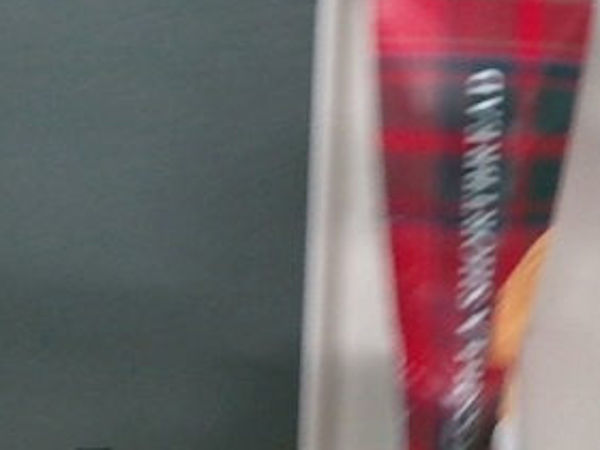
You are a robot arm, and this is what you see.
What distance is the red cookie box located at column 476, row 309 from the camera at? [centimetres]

13.4

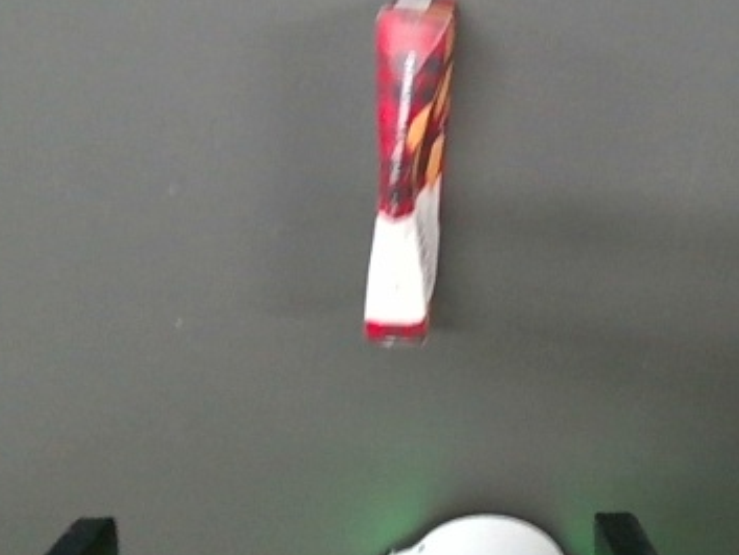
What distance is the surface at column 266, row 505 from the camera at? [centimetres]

73.7

